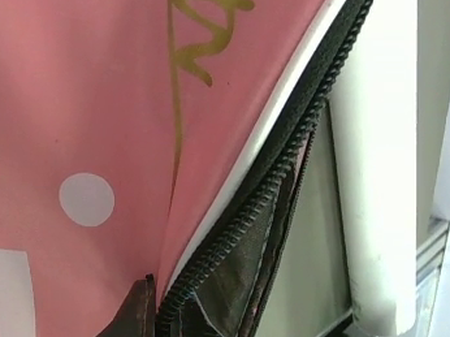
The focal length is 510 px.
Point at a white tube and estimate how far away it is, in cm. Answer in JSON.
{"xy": [376, 90], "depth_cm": 37.8}
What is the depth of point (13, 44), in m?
0.200
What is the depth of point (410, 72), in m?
0.391
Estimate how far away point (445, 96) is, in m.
0.591
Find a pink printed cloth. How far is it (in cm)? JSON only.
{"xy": [0, 109], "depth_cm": 20.9}
